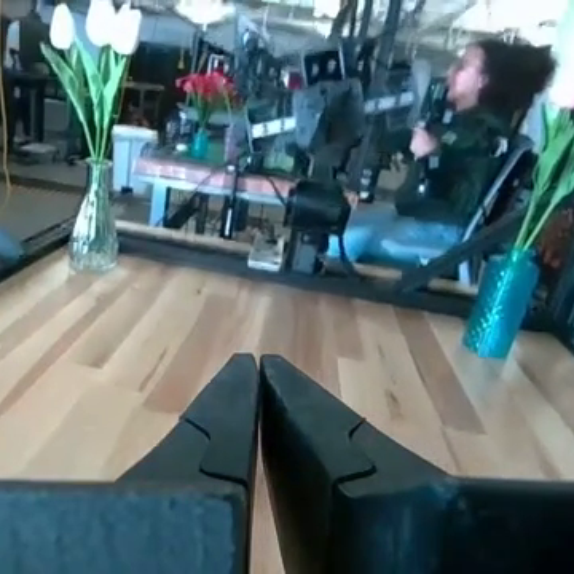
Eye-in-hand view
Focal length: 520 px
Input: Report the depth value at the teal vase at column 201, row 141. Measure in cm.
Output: 221 cm.
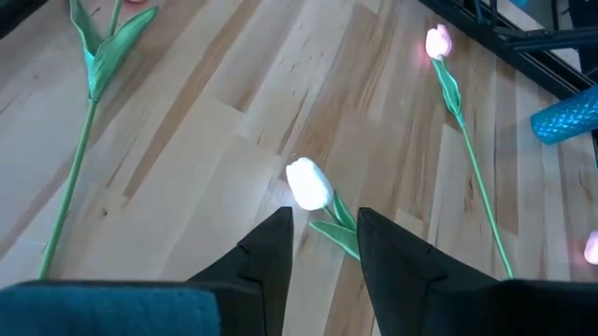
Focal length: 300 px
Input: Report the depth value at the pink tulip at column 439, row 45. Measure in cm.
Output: 41 cm.
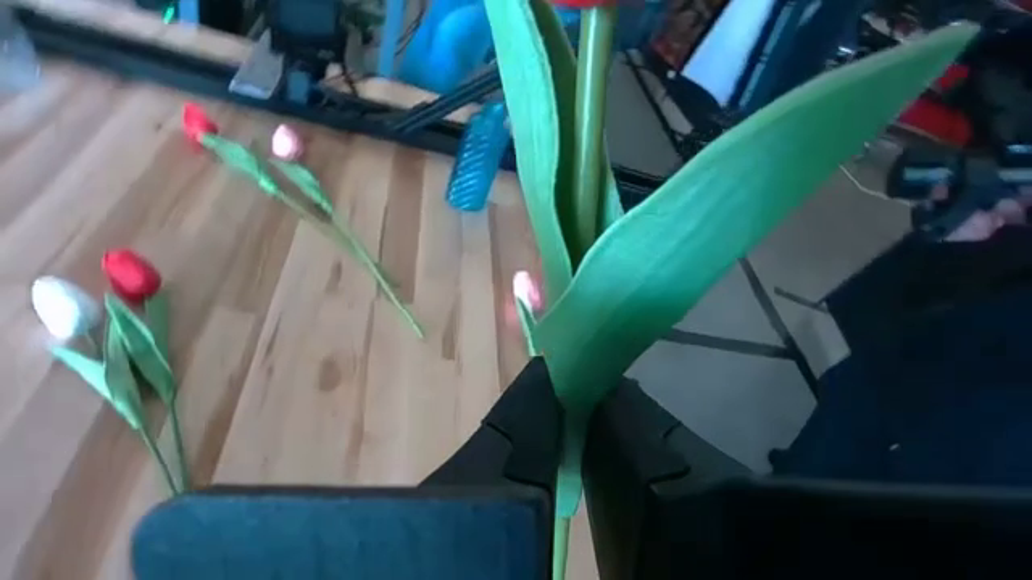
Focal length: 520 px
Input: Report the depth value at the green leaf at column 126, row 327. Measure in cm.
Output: 41 cm.
